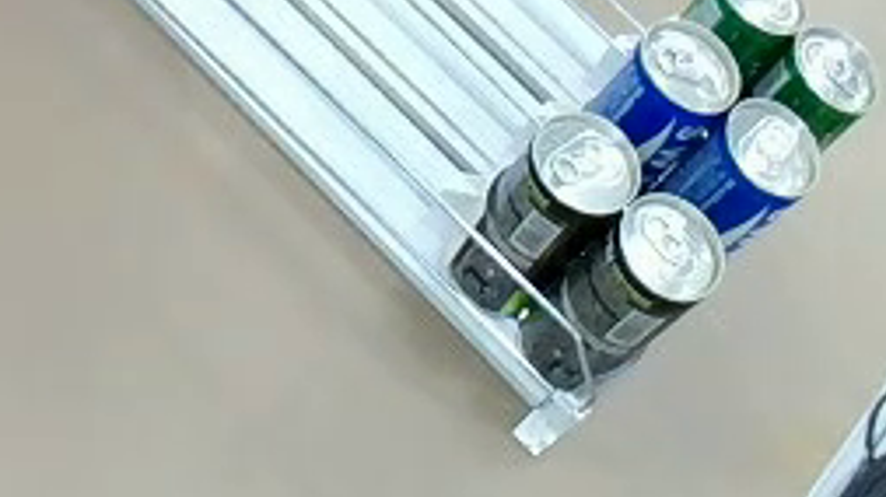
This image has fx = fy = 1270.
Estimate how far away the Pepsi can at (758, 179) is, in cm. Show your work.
Real size: about 4.7 cm
Edges: (713, 136), (787, 206)
Size in pixels = sqrt((787 - 713)^2 + (206 - 136)^2) = 102 px
Distance = focal length * real size / size in pixels = 1270 * 4.7 / 102 = 58.5 cm
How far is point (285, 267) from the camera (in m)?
0.631
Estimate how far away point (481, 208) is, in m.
0.663
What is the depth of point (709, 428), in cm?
65.0
